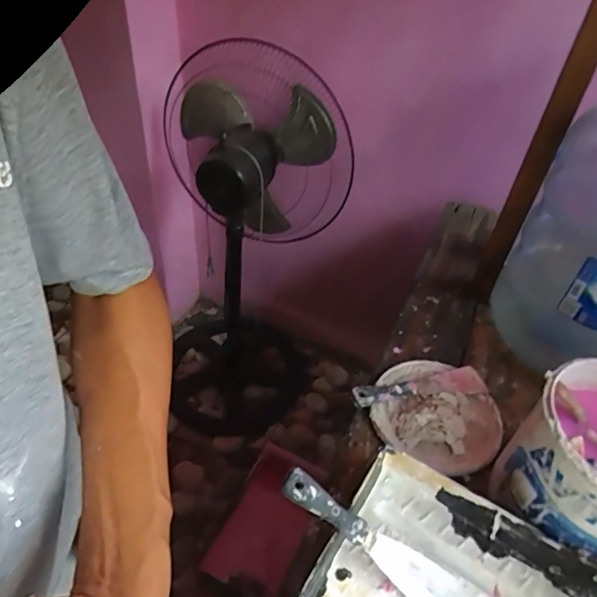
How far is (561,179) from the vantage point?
2.437 ft

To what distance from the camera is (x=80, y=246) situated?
0.31 metres

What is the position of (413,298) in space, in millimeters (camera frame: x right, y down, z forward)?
(210, 1, 899)

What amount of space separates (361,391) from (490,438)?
19.2cm

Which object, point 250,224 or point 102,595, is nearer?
point 102,595

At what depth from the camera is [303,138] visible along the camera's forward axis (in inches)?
42.86

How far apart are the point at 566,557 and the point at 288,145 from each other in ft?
2.99

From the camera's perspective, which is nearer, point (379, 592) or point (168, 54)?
point (379, 592)

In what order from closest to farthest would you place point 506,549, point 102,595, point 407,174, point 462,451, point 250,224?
point 102,595 → point 506,549 → point 462,451 → point 407,174 → point 250,224

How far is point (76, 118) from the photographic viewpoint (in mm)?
267

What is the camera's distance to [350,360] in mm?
1795

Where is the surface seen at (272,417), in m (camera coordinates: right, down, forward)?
(-0.086, 0.390, 1.603)

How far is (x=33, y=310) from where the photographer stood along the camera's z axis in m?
0.26

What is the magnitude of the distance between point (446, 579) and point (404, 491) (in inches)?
3.91

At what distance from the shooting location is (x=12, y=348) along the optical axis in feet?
0.85

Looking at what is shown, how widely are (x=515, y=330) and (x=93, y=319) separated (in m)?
0.74

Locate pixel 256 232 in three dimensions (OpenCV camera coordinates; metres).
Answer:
(-0.111, -0.176, 1.310)

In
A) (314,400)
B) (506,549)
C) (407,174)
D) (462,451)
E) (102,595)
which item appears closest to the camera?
(102,595)

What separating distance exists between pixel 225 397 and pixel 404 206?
35.70 inches

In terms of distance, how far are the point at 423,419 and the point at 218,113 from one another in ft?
2.90

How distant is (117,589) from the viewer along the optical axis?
0.876ft

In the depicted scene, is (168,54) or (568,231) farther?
(168,54)

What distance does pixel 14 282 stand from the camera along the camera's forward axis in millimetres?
246
